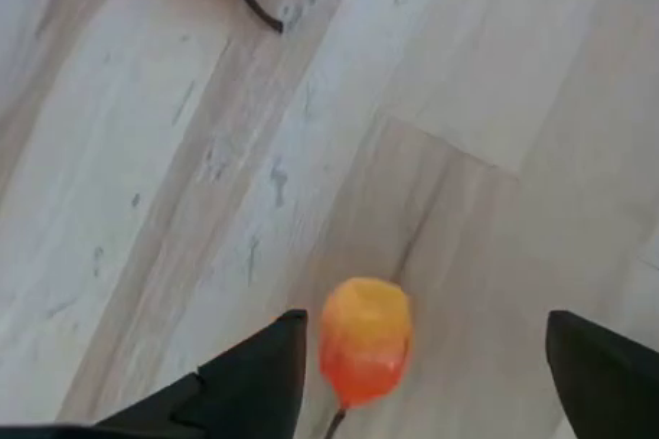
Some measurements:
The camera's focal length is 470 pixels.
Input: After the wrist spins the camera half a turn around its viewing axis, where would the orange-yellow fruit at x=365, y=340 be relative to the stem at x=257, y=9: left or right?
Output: left
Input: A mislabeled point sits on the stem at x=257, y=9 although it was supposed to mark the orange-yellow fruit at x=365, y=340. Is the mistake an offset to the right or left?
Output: left
